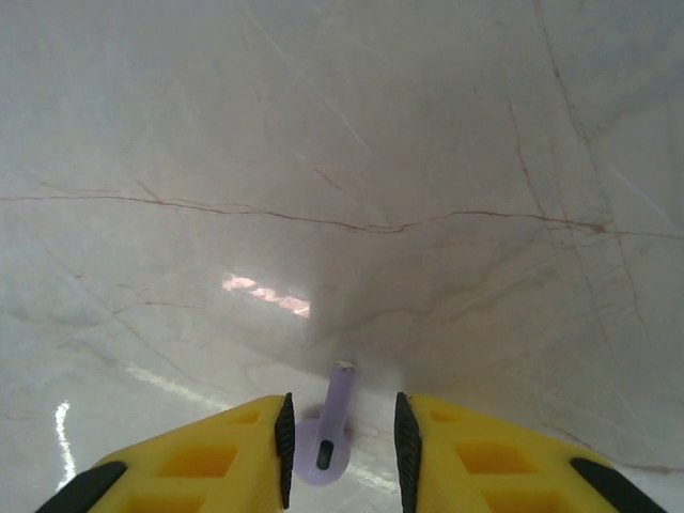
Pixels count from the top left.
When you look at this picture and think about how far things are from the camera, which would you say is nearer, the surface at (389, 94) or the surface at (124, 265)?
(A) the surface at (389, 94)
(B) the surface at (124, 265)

(A)

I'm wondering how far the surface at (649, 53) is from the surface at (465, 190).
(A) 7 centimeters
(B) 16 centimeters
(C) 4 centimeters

(C)

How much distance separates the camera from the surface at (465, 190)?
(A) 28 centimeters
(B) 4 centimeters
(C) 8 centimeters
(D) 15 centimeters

(C)

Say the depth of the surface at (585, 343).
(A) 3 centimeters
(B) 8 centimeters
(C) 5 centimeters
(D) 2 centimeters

(B)

